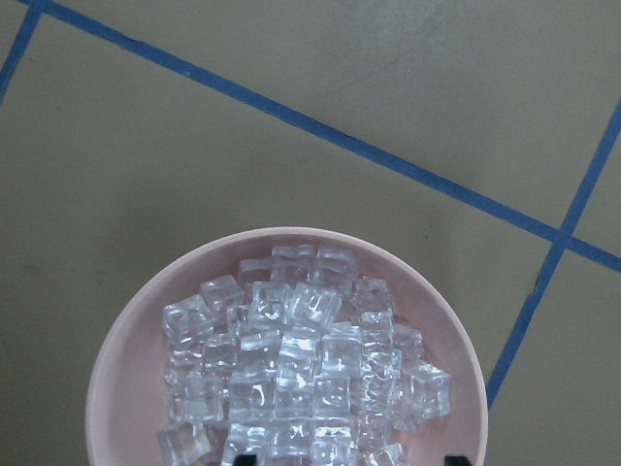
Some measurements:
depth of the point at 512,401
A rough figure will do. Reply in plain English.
Seen from the camera, the point at 512,401 lies at a depth of 33 centimetres.
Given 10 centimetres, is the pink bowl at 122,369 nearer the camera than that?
No.
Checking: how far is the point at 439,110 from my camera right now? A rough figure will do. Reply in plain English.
The distance from the camera to the point at 439,110 is 32 centimetres.
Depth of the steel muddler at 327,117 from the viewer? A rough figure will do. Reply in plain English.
No steel muddler in view, so I can't say.
